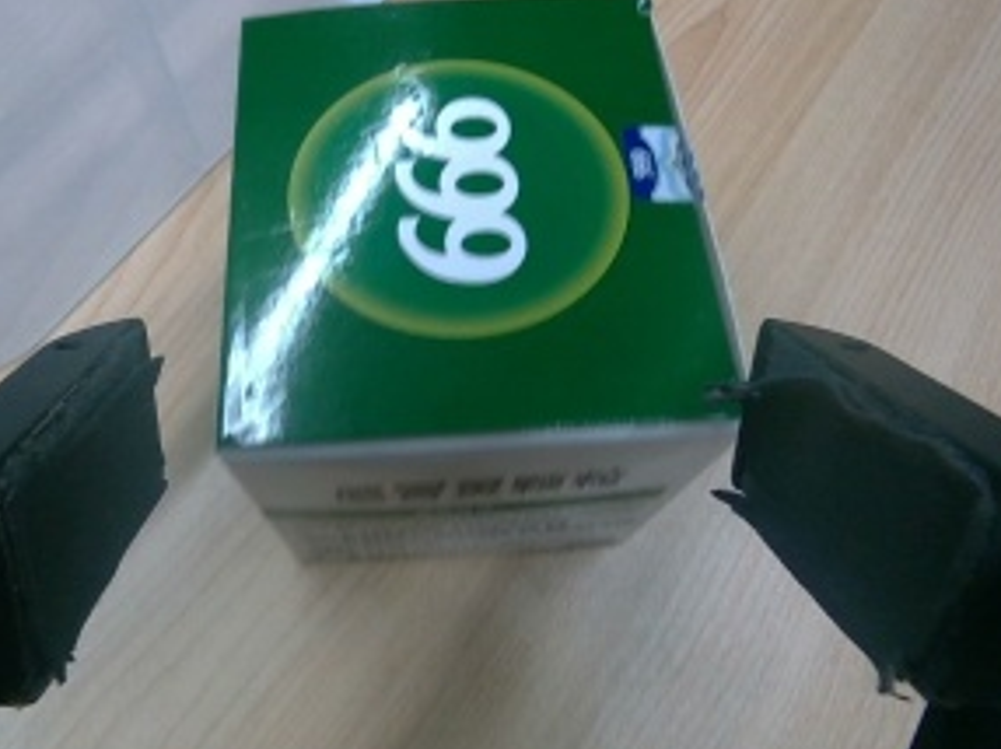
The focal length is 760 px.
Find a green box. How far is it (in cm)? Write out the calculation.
Pixel: (481, 344)
Edge pixels: (227, 290), (716, 261)
Span in the image = sqrt((716 - 227)**2 + (290 - 261)**2) = 490 px
True span ~ 7.4 cm
Depth = focal length * true span / span in the image = 760 * 7.4 / 490 = 11.5 cm
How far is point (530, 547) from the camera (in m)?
0.166
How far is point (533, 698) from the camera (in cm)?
15.8
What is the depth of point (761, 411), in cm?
9.5
